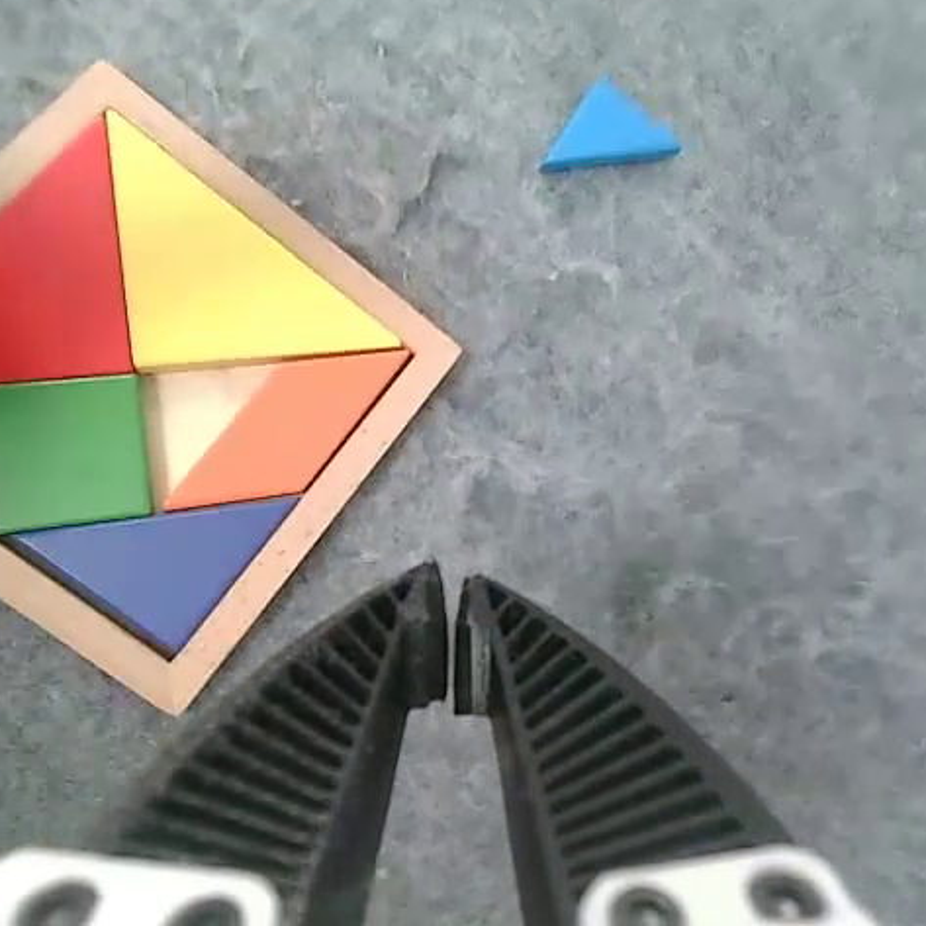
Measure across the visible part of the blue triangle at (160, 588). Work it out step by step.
Actual span: about 3.6 cm
Opposite edges: (151, 517), (170, 656)
Span in pixels = sqrt((170 - 151)^2 + (656 - 517)^2) = 140 px
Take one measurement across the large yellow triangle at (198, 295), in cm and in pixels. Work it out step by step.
Actual span: about 5.0 cm
Opposite edges: (140, 369), (255, 225)
Span in pixels = sqrt((255 - 140)^2 + (369 - 225)^2) = 184 px
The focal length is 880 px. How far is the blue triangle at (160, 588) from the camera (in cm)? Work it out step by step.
Depth = focal length * actual span / span in pixels = 880 * 3.6 / 140 = 22.6 cm
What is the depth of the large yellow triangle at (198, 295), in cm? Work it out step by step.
Depth = focal length * actual span / span in pixels = 880 * 5.0 / 184 = 23.9 cm
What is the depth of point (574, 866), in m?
0.080
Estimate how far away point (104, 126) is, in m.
0.242
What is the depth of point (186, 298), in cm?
23.9
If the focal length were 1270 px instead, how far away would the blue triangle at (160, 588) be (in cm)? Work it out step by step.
Depth = focal length * actual span / span in pixels = 1270 * 3.6 / 140 = 32.7 cm
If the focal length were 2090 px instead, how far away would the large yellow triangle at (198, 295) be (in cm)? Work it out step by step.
Depth = focal length * actual span / span in pixels = 2090 * 5.0 / 184 = 56.8 cm
